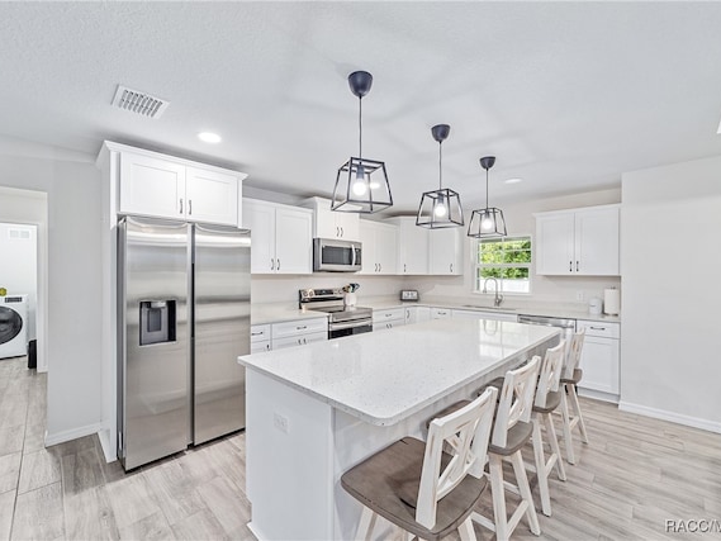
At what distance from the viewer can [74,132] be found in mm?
2354

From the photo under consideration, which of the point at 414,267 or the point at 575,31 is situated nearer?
the point at 575,31

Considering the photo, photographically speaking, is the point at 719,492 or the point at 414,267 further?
the point at 414,267

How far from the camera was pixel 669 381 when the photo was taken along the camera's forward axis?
3.32m

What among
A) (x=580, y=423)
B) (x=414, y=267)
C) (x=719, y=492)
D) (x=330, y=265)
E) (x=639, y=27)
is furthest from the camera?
(x=414, y=267)

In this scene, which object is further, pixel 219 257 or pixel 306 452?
pixel 219 257

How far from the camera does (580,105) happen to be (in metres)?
2.11

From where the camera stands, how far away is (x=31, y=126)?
2.26 m

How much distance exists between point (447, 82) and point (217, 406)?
2.88 m

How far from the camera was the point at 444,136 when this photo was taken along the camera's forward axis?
2.37 meters

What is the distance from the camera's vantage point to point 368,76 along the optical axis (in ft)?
5.55

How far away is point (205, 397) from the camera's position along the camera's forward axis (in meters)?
2.73

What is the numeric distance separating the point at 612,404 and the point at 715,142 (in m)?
2.63

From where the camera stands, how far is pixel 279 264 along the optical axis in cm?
389

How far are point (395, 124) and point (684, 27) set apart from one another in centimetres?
141

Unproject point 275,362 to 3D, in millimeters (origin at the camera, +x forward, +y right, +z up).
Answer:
(1763, -449, -488)

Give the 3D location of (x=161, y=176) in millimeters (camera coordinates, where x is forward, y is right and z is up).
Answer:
(2634, -1579, 742)

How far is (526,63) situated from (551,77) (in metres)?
0.23

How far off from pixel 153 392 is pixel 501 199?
4.60 meters

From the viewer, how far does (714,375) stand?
3.11m

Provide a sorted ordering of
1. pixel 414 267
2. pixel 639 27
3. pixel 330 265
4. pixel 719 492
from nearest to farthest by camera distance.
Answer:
pixel 639 27, pixel 719 492, pixel 330 265, pixel 414 267

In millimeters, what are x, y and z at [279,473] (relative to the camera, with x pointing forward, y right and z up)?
(1616, -393, -979)

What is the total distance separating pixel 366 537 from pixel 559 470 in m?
1.67
